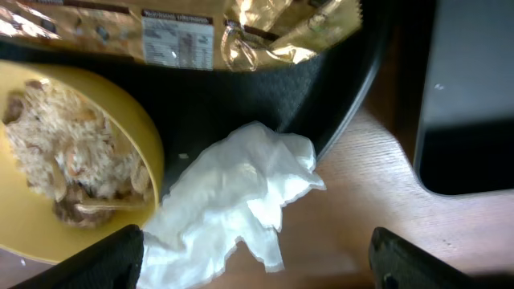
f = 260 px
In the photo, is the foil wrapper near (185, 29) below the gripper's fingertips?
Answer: No.
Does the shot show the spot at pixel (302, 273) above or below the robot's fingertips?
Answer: The spot at pixel (302, 273) appears below the robot's fingertips in the shot.
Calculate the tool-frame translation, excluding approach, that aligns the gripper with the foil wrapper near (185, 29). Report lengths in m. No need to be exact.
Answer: The gripper should go 0.03 meters to the left and 0.07 meters up.
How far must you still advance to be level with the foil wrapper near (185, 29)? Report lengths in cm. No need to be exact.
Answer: Still 5 centimeters.
